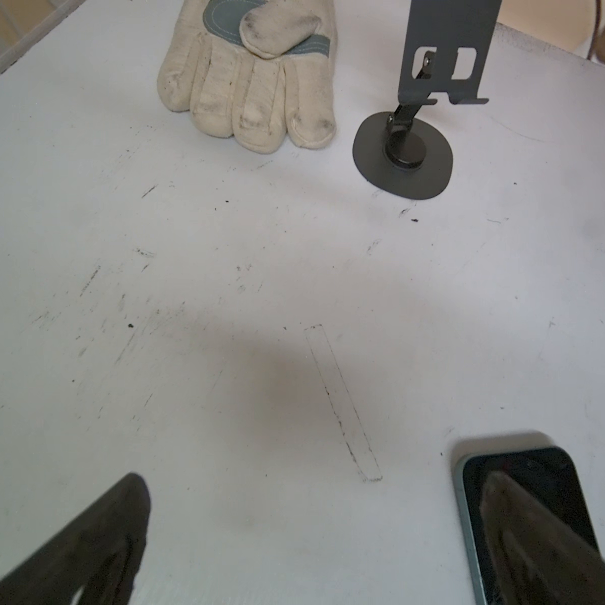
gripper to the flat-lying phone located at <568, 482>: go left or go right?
Right, I think.
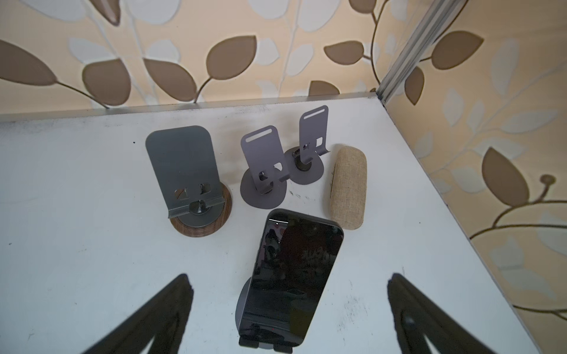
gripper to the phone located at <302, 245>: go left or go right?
Right, I think.
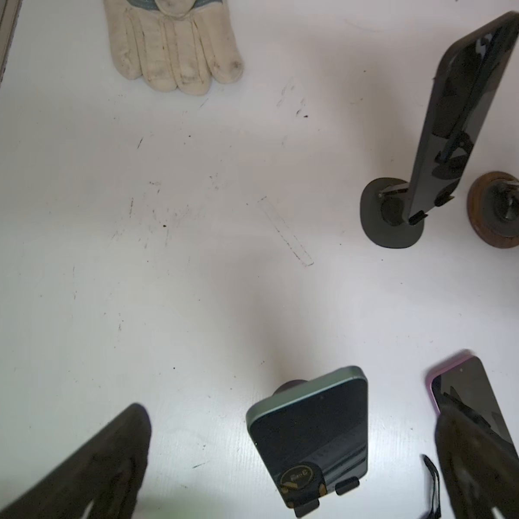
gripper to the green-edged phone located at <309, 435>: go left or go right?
Right, I think.
